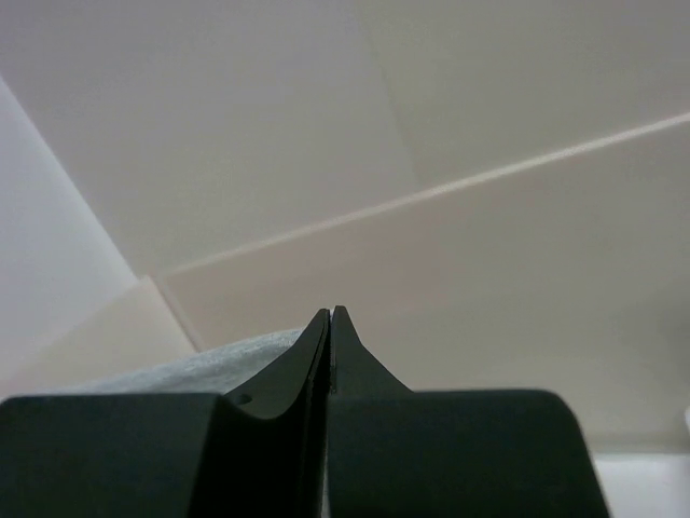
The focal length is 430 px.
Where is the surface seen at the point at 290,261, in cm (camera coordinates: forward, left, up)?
(79.7, 10.6, 0.2)

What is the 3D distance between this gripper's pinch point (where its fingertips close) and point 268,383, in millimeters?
65

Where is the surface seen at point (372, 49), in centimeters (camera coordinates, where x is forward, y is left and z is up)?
(57.8, -3.5, 29.3)

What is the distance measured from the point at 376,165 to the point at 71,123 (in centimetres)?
61.6

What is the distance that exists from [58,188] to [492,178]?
32.62 inches

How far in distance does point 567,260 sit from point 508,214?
0.11 meters

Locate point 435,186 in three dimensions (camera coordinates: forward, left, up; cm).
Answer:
(63.7, -13.2, 11.5)

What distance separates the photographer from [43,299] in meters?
0.78

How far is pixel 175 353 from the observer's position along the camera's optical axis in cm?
100.9

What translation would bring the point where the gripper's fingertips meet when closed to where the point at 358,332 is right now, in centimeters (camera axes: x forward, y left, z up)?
(67.1, -2.7, -11.6)

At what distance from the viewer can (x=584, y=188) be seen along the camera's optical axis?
55.8cm

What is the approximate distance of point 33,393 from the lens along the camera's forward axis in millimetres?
737

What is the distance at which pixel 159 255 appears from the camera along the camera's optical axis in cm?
91.9

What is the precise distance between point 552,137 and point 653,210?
160mm

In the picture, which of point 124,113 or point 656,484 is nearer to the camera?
point 656,484

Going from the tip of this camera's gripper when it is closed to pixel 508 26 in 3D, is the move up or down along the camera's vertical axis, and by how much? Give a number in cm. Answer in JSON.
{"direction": "up", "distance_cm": 30.5}

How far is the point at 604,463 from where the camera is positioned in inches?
28.58

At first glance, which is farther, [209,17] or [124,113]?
[124,113]

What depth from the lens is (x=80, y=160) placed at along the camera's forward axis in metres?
0.86

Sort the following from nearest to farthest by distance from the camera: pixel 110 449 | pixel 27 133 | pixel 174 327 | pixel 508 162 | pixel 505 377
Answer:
pixel 110 449
pixel 508 162
pixel 505 377
pixel 27 133
pixel 174 327

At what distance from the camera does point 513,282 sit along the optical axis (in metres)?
0.66

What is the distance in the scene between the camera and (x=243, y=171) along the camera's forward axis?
0.74 m

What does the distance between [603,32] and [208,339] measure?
92.7 cm

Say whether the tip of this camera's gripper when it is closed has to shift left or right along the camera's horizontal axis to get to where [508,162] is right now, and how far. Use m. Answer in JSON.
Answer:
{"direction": "right", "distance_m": 0.228}

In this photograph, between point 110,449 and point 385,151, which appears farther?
point 385,151

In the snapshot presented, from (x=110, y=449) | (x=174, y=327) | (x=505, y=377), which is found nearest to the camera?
(x=110, y=449)

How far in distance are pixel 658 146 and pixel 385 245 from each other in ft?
1.27
